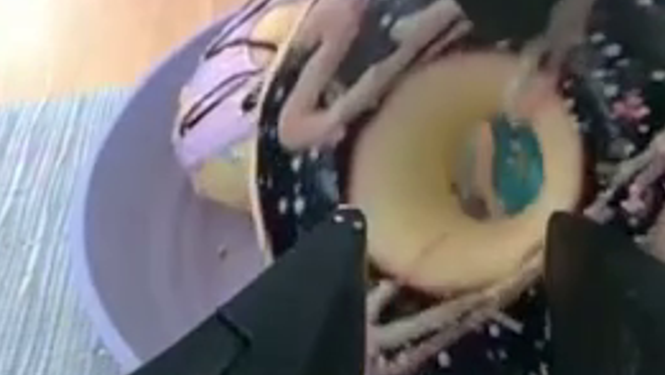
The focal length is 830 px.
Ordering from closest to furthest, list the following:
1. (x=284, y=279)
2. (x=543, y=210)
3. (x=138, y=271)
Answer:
(x=284, y=279) < (x=543, y=210) < (x=138, y=271)

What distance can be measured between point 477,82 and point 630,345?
0.162 ft

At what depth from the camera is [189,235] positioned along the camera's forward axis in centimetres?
20.1

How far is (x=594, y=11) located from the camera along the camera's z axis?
10.8cm

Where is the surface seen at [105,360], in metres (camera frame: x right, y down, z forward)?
(-0.049, 0.037, 0.183)

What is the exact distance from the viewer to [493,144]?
116 millimetres

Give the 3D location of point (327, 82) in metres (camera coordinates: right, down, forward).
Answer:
(-0.001, -0.017, 0.131)

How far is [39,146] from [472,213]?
17.9 centimetres

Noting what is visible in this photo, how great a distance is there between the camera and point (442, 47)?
118mm

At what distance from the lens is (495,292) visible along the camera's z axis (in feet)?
0.370

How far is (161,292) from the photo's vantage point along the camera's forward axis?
187mm

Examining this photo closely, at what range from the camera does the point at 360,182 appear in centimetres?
12.4

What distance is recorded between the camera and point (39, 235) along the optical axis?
22.5 centimetres

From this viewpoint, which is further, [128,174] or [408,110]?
[128,174]

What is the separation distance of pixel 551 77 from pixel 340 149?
0.111ft

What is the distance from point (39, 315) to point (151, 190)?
0.039 metres

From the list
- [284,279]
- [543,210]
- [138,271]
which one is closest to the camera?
[284,279]

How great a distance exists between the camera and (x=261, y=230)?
0.461 ft

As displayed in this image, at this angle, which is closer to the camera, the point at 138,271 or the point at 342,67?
the point at 342,67

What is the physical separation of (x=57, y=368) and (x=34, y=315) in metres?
0.022

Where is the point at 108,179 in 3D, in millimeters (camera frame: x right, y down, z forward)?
(-53, -2, 200)

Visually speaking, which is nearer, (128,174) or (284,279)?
(284,279)
